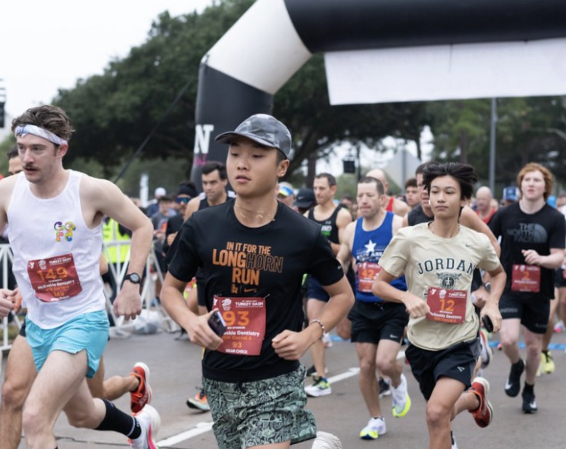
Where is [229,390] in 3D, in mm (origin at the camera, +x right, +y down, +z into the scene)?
(-224, 701, 3930)

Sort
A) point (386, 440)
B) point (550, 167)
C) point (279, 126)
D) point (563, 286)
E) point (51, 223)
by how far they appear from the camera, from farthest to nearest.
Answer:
point (550, 167) → point (563, 286) → point (386, 440) → point (51, 223) → point (279, 126)

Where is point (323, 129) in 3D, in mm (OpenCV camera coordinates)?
(1699, -3968, 38844)

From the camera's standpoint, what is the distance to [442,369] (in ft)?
17.4

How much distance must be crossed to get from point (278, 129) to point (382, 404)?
4974 mm

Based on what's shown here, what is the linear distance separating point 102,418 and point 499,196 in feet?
220

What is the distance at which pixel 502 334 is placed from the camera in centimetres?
767

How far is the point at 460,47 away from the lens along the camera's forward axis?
472 inches

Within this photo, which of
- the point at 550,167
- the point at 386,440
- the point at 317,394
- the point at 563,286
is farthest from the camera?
the point at 550,167

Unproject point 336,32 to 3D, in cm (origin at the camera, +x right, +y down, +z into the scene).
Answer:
(68, -247, 1198)

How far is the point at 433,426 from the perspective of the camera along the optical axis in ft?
16.6

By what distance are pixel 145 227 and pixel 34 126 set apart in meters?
0.79

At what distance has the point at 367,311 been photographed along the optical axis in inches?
284

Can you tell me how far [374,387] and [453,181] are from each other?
2129 millimetres

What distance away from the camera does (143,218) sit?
506 cm

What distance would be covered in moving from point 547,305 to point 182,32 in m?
31.5

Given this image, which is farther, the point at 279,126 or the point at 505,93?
the point at 505,93

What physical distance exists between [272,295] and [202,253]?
346 mm

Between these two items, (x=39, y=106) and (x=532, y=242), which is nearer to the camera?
(x=39, y=106)

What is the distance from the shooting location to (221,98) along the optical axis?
500 inches

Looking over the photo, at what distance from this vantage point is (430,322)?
5.52 m

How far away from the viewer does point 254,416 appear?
3.89 metres

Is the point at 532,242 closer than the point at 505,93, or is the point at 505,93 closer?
the point at 532,242
